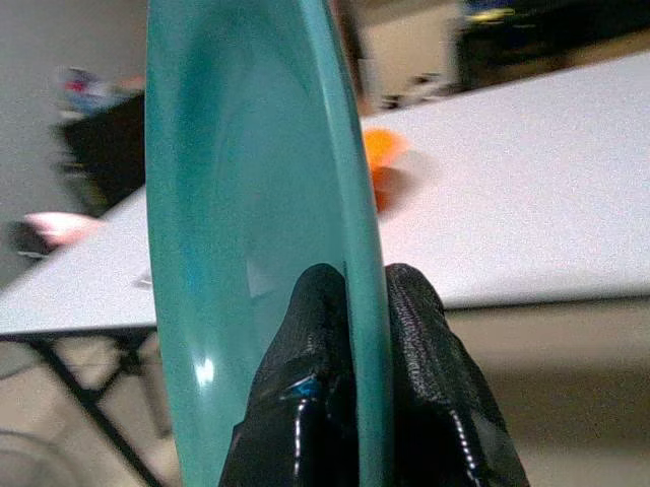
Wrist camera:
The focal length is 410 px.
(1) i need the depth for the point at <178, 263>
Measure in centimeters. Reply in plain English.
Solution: I'd estimate 19.4 centimetres.
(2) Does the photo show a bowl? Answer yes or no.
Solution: Yes
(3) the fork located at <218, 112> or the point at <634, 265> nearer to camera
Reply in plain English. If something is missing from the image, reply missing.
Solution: missing
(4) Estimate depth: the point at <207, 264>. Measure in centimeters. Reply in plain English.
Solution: Somewhere near 18.7 centimetres.
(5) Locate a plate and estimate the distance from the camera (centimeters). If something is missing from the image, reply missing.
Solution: <245, 204>, 15.2 centimetres
